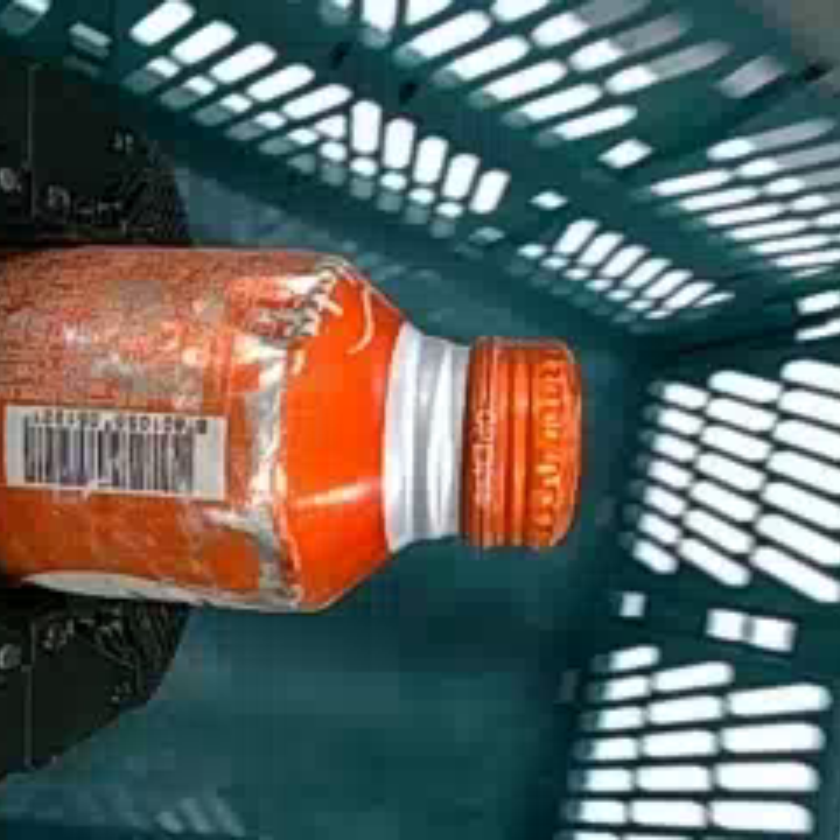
A grasp on the orange cap seen at (523, 442) requires a jaw opening of about 2cm.
The longest side of the orange cap seen at (523, 442) is approximately 4cm.
The distance separating the barcode seen at (113, 453) and the orange cap seen at (523, 442) is roughly 7cm.
